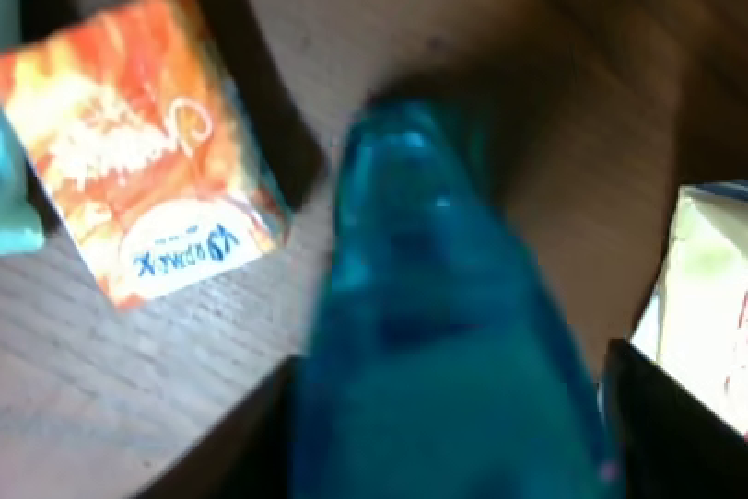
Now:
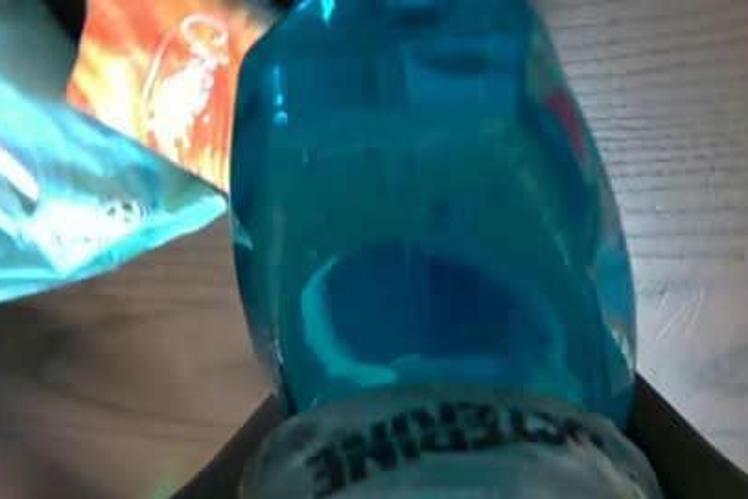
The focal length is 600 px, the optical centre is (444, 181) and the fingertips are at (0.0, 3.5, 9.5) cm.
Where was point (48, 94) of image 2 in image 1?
out of view
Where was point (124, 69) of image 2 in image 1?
[82, 92]
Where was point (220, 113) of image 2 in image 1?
[143, 184]
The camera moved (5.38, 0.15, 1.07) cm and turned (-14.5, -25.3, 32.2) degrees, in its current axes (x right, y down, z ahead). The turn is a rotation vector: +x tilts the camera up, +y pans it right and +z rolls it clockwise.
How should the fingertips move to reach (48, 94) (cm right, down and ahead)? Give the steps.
Match in image 1: out of view, so can't triangulate
Depth ~ 16.5 cm
Right of the camera = (x - centre x) * depth / focal length = (48 - 444) * 16.5 / 600 = -10.9 cm
Down from the camera = (y - centre y) * depth / focal length = (94 - 181) * 16.5 / 600 = -2.4 cm
Offset = (right, down, depth) - fingertips = (-10.9, -2.4, 16.5) - (0.0, 3.5, 9.5) = (-10.9, -5.9, 7.0) cm
Between the fingers? no
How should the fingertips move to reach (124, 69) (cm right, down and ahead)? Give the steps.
Match in image 1: (82, 92)
Lens distortion: small
With the camera's turn undone = (82, 92) rotated by (14.5, 25.3, -32.2) degrees = (335, 79)
Disparity in x = 335 - 124 = 211 px
Pixels from centre = 335 - 444 = -109 px
Depth = (focal length * move right - pixels from centre * move ahead) / disparity = (600 * 5.38 - (-109) * 1.07) / 211 = (3228 - (-116.63)) / 211 = 3344.63 / 211 = 15.9 cm
Right of the camera = (x - centre x) * depth / focal length = (124 - 444) * 15.9 / 600 = -8.5 cm
Down from the camera = (y - centre y) * depth / focal length = (69 - 181) * 15.9 / 600 = -3.0 cm
Offset = (right, down, depth) - fingertips = (-8.5, -3.0, 15.9) - (0.0, 3.5, 9.5) = (-8.5, -6.5, 6.4) cm
Between the fingers? no
